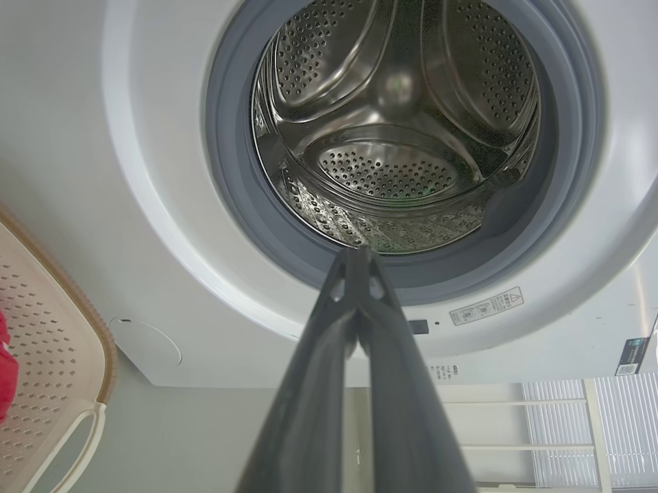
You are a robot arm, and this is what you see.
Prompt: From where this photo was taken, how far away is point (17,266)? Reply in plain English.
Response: Measured from the camera, point (17,266) is 35.2 centimeters away.

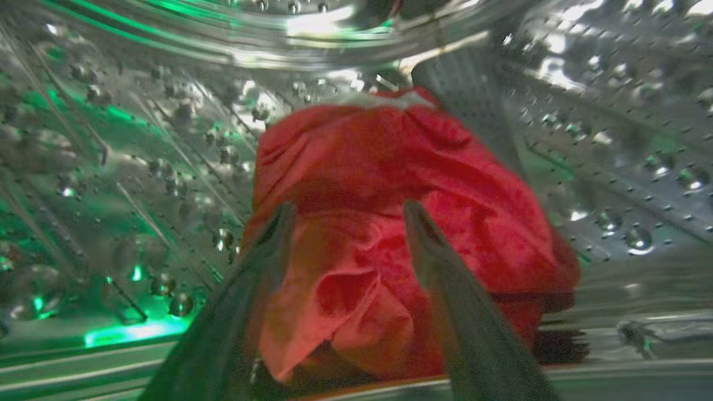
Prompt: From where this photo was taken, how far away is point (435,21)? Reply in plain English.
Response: Measured from the camera, point (435,21) is 24.4 centimeters away.

